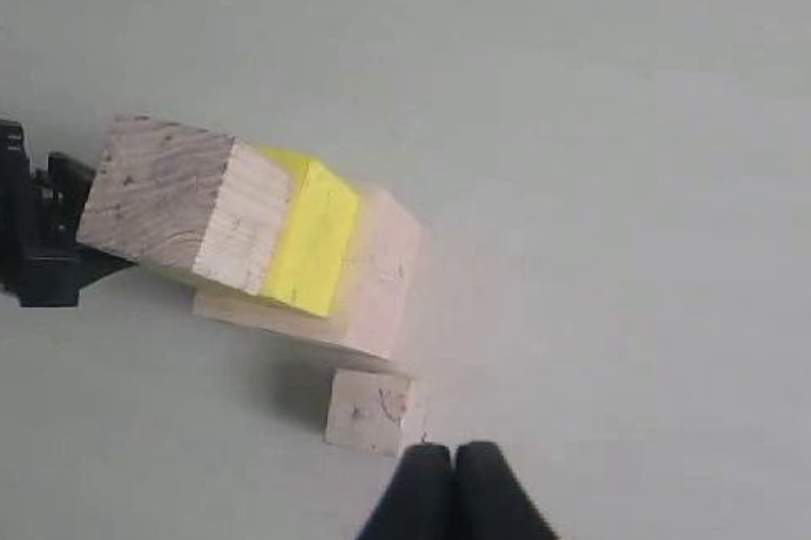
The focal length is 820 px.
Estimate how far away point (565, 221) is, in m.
0.44
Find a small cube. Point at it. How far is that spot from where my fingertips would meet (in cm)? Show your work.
Where the fingertips would meet: at (453, 506), depth ≈ 12.0 cm
Small cube: at (376, 412), depth ≈ 40.8 cm
Ahead = object depth − fingertip depth = 40.8 − 12.0 = 28.8 cm
Right of the fingertips ≈ -3.5 cm
Down from the fingertips ≈ 3.4 cm
Distance = √(ahead² + right² + down²) = √(28.8² + (-3.5)² + 3.4²) = 29.2 cm
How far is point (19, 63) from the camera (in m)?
0.56
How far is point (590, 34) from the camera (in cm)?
45.9
